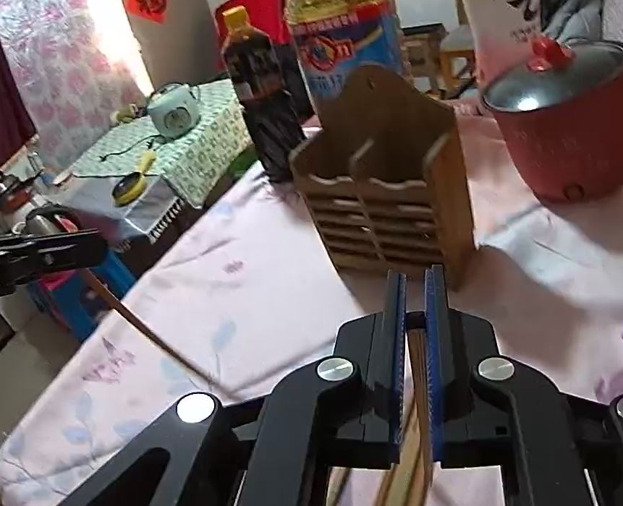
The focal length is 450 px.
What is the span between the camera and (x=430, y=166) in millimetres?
319

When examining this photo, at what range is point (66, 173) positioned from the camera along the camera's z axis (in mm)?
2077

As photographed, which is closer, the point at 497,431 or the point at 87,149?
the point at 497,431

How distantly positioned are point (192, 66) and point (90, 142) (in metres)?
1.009

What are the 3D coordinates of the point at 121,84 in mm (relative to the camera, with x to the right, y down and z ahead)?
(-1242, -966, 2485)

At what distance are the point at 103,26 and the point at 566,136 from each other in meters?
2.772

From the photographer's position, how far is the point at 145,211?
5.348ft

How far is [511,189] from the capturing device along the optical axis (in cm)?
47.1

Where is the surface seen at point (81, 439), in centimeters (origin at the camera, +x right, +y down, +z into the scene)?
(-25.4, 20.5, 40.2)

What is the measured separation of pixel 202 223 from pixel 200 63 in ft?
9.068

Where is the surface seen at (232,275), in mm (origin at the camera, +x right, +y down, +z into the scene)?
(-97, 28, 539)

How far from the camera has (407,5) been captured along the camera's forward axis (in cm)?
236.7

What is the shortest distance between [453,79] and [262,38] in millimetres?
2007

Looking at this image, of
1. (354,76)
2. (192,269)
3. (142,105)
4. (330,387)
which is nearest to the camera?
(330,387)

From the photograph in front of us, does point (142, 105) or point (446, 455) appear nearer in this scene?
point (446, 455)

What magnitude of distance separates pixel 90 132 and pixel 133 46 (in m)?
0.645

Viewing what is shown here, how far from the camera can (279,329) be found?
1.448ft

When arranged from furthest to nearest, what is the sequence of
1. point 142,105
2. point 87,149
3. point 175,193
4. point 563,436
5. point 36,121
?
point 142,105 → point 87,149 → point 36,121 → point 175,193 → point 563,436

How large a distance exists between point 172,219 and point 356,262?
1431 mm

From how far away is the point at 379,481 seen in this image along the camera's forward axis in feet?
0.944

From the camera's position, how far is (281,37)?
2.571 m

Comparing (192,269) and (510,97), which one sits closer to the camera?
(510,97)

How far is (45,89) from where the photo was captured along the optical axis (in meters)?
2.063
